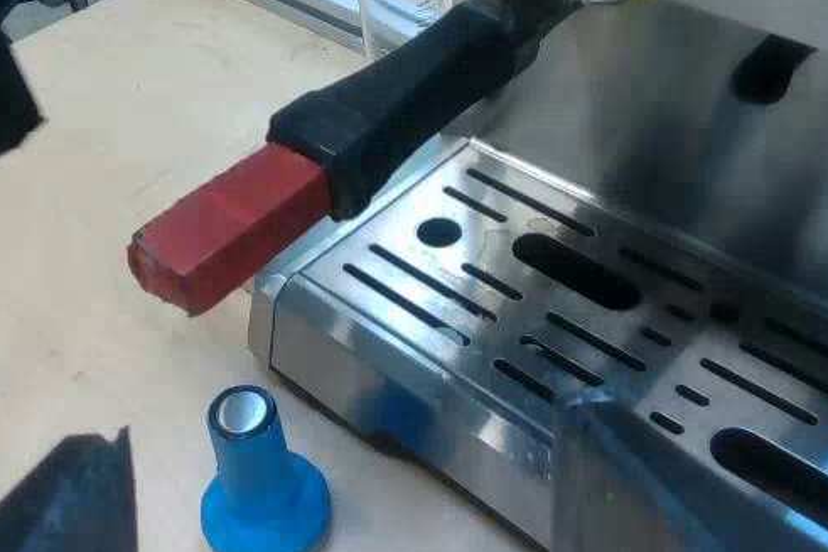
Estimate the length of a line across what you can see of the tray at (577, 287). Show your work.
Actual size ≈ 17.6 cm
Edge pixels: (322, 254), (749, 457)
Apparent size = √((749 - 322)² + (457 - 254)²) = 473 px
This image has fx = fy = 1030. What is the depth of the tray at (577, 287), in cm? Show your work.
Distance from the camera = focal length × actual size / apparent size = 1030 × 17.6 / 473 = 38.3 cm
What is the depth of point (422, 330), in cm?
39.1
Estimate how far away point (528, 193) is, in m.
0.44
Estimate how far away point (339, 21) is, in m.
0.64
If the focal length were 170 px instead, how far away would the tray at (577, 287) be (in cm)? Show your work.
Distance from the camera = focal length × actual size / apparent size = 170 × 17.6 / 473 = 6.3 cm
